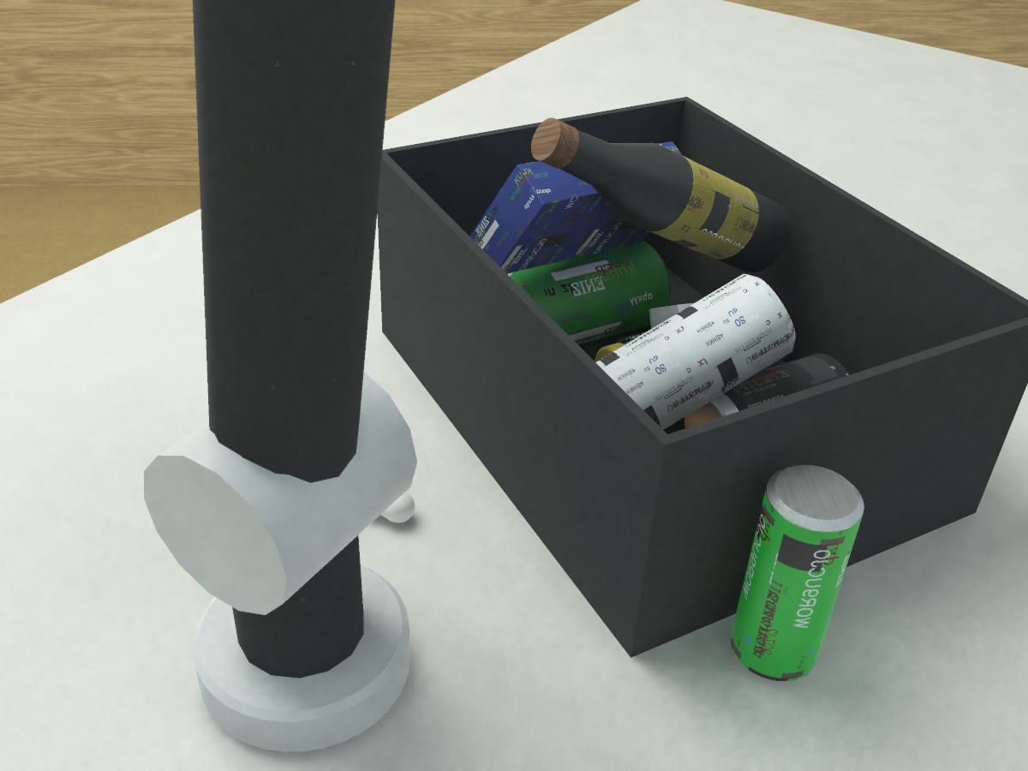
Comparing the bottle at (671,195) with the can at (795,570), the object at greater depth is the bottle.
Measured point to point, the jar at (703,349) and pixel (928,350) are 14.6 cm apart.
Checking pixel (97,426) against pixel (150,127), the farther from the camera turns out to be pixel (150,127).
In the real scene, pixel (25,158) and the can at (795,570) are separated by 305.7 cm, point to point.
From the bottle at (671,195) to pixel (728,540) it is 25.9 cm.
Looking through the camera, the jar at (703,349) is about 72.3 cm away.
